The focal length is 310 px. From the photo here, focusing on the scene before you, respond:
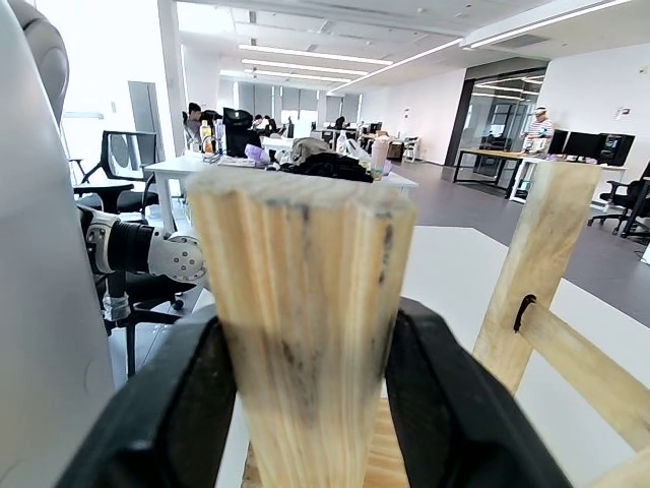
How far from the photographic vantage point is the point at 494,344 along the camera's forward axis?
0.22 metres

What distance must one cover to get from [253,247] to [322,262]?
0.01m

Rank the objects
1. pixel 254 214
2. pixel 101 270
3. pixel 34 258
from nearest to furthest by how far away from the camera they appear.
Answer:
pixel 254 214 < pixel 34 258 < pixel 101 270

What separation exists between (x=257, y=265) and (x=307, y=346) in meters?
0.02

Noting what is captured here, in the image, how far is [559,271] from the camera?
199mm

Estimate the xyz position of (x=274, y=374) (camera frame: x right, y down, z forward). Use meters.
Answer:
(-0.011, 0.026, 0.077)

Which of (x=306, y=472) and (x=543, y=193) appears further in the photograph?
(x=543, y=193)

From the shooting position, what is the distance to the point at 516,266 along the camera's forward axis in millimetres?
203

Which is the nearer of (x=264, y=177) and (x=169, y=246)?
(x=264, y=177)

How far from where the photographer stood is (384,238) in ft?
0.21

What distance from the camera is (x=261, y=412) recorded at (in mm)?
84

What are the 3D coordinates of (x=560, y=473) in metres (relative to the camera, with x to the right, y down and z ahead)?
(0.038, 0.032, 0.049)

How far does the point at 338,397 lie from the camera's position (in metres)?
0.08

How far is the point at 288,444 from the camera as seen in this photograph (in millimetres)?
88

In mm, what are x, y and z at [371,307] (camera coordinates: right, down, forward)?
(11, 8, 68)

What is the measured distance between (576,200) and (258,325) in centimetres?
20.3

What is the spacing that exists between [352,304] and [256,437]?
2.09 inches

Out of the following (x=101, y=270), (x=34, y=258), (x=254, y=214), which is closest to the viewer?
(x=254, y=214)

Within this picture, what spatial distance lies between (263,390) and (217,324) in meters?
0.02

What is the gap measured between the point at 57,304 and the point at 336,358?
0.590 ft

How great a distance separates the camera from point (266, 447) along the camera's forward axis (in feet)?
0.30

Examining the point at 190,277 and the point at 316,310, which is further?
the point at 190,277

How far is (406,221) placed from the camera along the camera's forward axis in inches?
2.48
